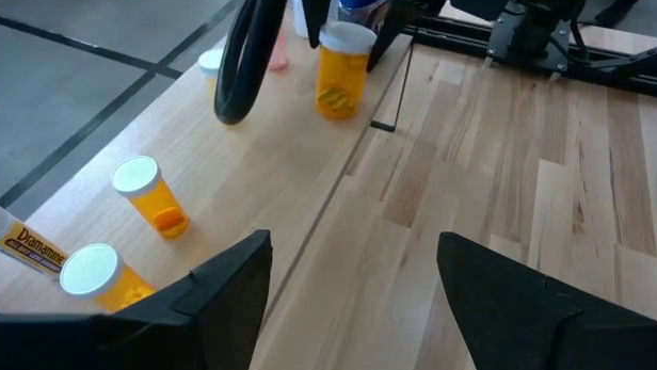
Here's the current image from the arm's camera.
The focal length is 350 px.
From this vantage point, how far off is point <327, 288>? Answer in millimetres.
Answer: approx. 372mm
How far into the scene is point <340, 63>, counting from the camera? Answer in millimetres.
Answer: approx. 270mm
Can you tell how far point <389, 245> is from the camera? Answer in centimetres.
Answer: approx. 39.9cm
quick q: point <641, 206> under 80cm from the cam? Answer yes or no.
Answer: yes
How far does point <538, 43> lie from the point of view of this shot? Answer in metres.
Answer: approx. 0.554m
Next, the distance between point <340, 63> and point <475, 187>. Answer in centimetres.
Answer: approx. 27.0cm
